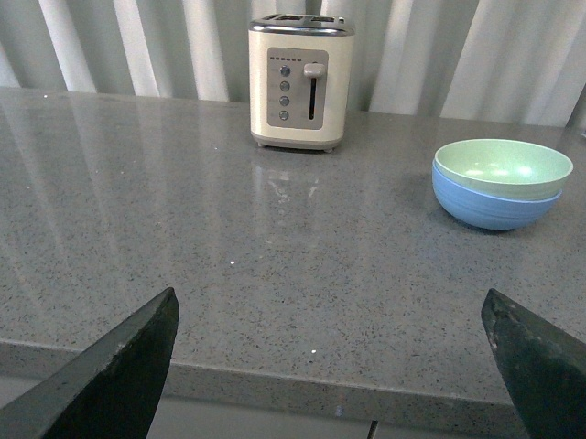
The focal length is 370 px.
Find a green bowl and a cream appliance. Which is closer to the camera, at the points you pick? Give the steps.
Green bowl: pixel (514, 169), depth: about 43.8 cm
Cream appliance: pixel (299, 52), depth: about 49.0 cm
Depths: 43.8 < 49.0
Answer: green bowl
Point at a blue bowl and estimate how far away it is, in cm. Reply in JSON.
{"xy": [479, 209], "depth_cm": 37.1}
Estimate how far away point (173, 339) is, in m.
0.097
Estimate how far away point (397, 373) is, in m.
0.250
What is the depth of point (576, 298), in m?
0.318
